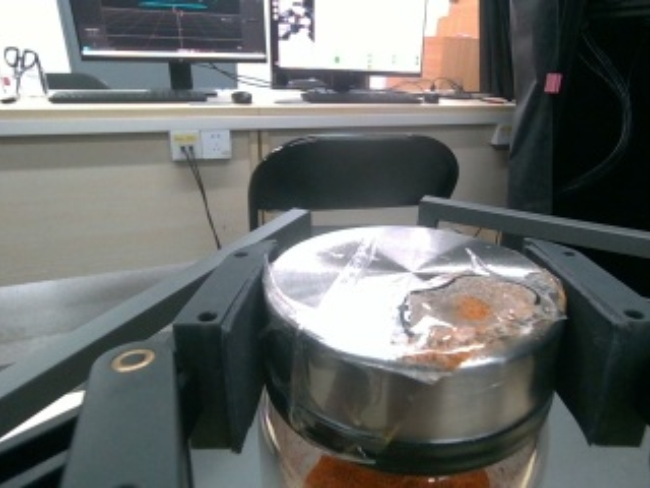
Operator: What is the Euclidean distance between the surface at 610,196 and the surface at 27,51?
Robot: roughly 1901 millimetres
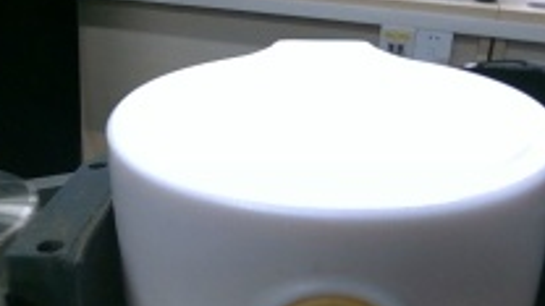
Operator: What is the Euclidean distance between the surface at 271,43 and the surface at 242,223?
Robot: roughly 1531 millimetres
